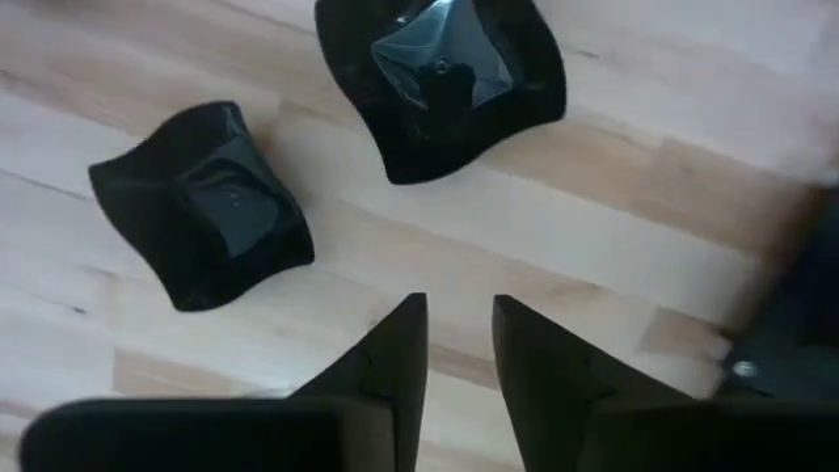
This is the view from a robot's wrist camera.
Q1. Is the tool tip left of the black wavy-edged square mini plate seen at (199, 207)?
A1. nope

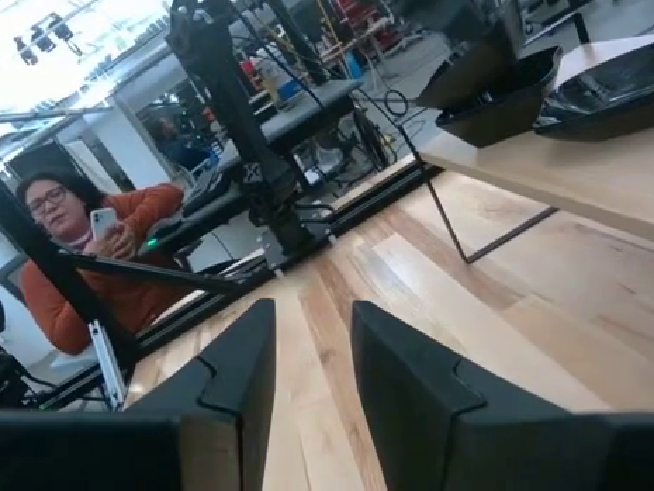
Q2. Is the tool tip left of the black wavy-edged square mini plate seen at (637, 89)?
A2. yep

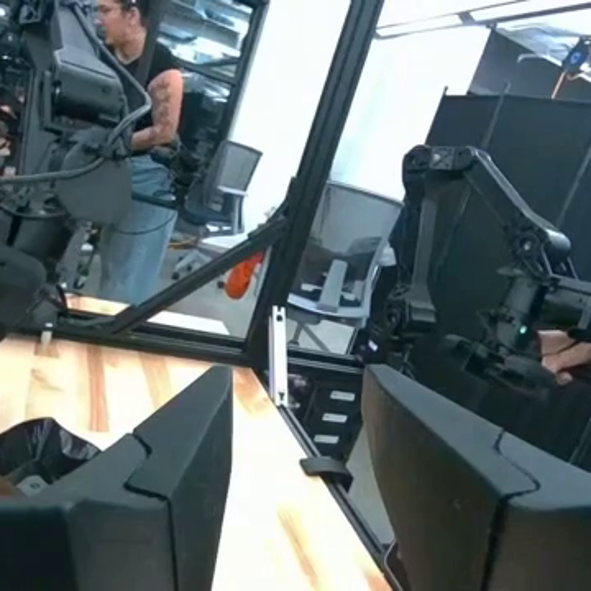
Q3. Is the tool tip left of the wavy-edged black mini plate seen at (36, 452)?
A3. nope

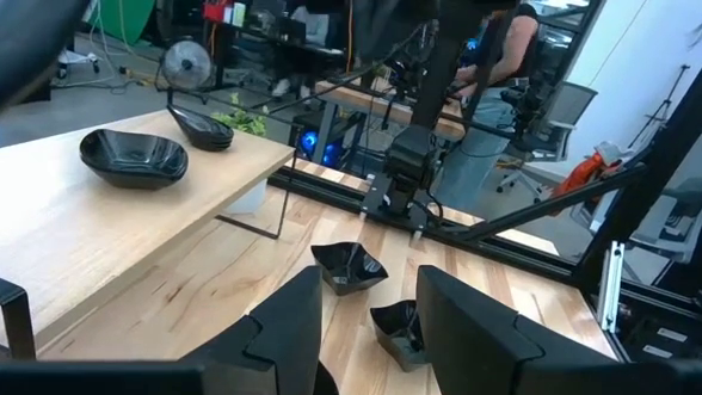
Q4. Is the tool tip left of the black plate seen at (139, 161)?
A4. nope

